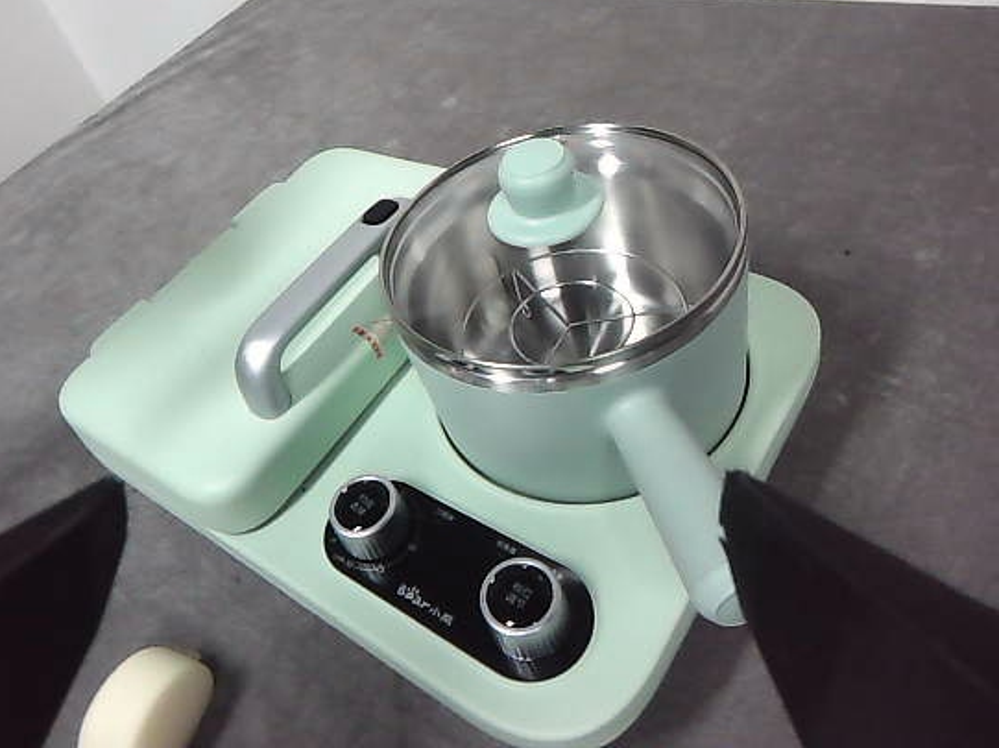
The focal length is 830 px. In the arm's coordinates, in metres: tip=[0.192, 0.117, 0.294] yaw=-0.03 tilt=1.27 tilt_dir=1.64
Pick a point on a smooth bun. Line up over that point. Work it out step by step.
Smooth bun: pixel (152, 702)
Where the gripper would land: below the picture
Offset right in the picture ≈ -0.200 m
Offset up in the picture ≈ 0.100 m
Picture right, in the arm's axes = (cos(yaw), sin(yaw)) = (cos(-0.03), sin(-0.03)) = (1.000, -0.030)
Picture up, in the arm's axes = (-sin(yaw), cos(yaw)) = (0.030, 1.000)
Move = offset right × picture right + offset up × picture up = -0.200 × (1.000, -0.030) + 0.100 × (0.030, 1.000) = (-0.197, 0.106) m
Goal = tip + move = (0.192, 0.117) + (-0.197, 0.106) = (-0.005, 0.223) m
Distance to move = √((-0.197)² + 0.106²) = 0.224 m
Lined up to begin with (within 0.02 m)? 0.224 ≥ 0.02, so no
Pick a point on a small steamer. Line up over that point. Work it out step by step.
Small steamer: pixel (565, 307)
Where the gripper would land: below the picture
Offset right in the picture ≈ 0.018 m
Offset up in the picture ≈ 0.219 m
Picture right, in the arm's axes = (cos(yaw), sin(yaw)) = (cos(-0.03), sin(-0.03)) = (1.000, -0.030)
Picture up, in the arm's axes = (-sin(yaw), cos(yaw)) = (0.030, 1.000)
Move = offset right × picture right + offset up × picture up = 0.018 × (1.000, -0.030) + 0.219 × (0.030, 1.000) = (0.025, 0.218) m
Goal = tip + move = (0.192, 0.117) + (0.025, 0.218) = (0.217, 0.335) m
Distance to move = √(0.025² + 0.218²) = 0.219 m
Lined up to begin with (within 0.02 m)? 0.219 ≥ 0.02, so no
